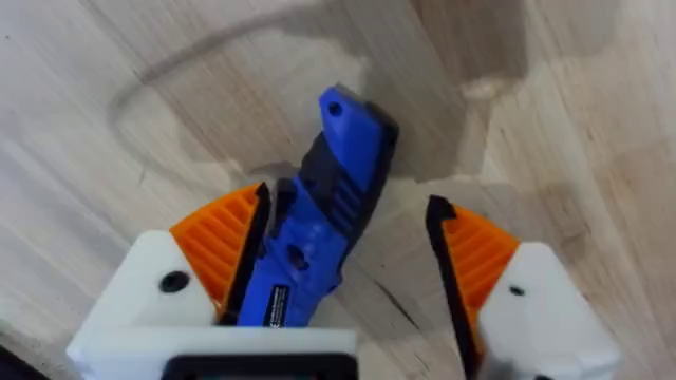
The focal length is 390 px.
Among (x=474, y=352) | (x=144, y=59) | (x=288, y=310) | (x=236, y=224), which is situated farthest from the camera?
(x=288, y=310)

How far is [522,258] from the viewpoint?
0.16 m

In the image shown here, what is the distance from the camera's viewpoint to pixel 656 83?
0.21 meters

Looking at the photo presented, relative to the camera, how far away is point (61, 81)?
0.686ft

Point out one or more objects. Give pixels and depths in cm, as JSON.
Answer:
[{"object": "utility knife", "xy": [316, 221], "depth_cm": 20.3}]

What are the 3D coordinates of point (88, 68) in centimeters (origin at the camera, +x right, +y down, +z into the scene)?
(-13.6, -6.2, 20.6)

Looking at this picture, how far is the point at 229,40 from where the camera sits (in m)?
0.20

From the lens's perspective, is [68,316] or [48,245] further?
[68,316]

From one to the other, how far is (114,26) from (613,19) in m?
0.25

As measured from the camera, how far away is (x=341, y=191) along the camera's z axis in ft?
0.64

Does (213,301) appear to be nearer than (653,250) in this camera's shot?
Yes

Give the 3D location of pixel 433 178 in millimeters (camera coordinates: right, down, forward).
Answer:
(55, -3, 232)

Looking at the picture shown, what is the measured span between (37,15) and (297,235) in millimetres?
173

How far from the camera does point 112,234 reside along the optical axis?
0.25m

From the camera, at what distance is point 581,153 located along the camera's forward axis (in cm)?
22.3

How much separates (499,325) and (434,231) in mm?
61

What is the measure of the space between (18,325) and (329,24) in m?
0.32

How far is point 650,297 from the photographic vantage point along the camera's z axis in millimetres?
269
